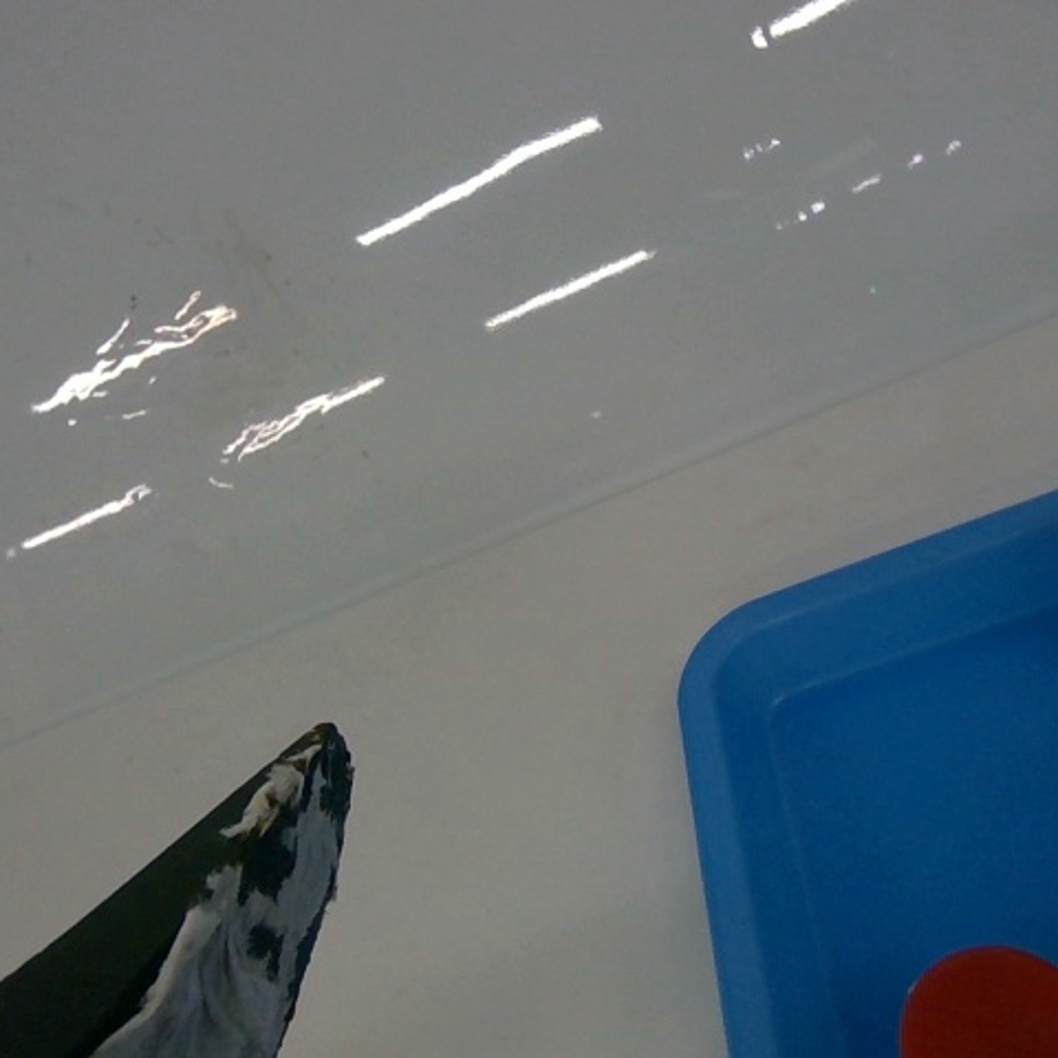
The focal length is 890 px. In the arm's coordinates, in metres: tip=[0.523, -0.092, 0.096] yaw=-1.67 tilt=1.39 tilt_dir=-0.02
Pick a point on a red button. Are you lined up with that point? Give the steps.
Red button: at (988, 1001)
Spot straight below the gripper: (917, 1040)
Gap right in the image ≈ 0.015 m
Gap up in the image ≈ 0.004 m
Image right, in the arm's axes = (cos(yaw), sin(yaw)) = (cos(-1.67), sin(-1.67)) = (-0.099, -0.995)
Image up, in the arm's axes = (-sin(yaw), cos(yaw)) = (0.995, -0.099)
Move = gap right × image right + gap up × image up = 0.015 × (-0.099, -0.995) + 0.004 × (0.995, -0.099) = (0.002, -0.015) m
New position = tip + move = (0.523, -0.092) + (0.002, -0.015) = (0.525, -0.107) m
Distance to move = √(0.002² + (-0.015)²) = 0.015 m
Lined up (within 0.02 m)? 0.015 < 0.02, so yes
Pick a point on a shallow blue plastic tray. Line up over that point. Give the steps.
Shallow blue plastic tray: at (884, 710)
Spot straight below the gripper: (917, 1040)
Gap right in the image ≈ 0.004 m
Gap up in the image ≈ 0.126 m
Image right, in the arm's axes = (cos(yaw), sin(yaw)) = (cos(-1.67), sin(-1.67)) = (-0.099, -0.995)
Image up, in the arm's axes = (-sin(yaw), cos(yaw)) = (0.995, -0.099)
Move = gap right × image right + gap up × image up = 0.004 × (-0.099, -0.995) + 0.126 × (0.995, -0.099) = (0.125, -0.016) m
New position = tip + move = (0.523, -0.092) + (0.125, -0.016) = (0.648, -0.108) m
Distance to move = √(0.125² + (-0.016)²) = 0.126 m
Lined up already (within 0.02 m)? 0.126 ≥ 0.02, so no
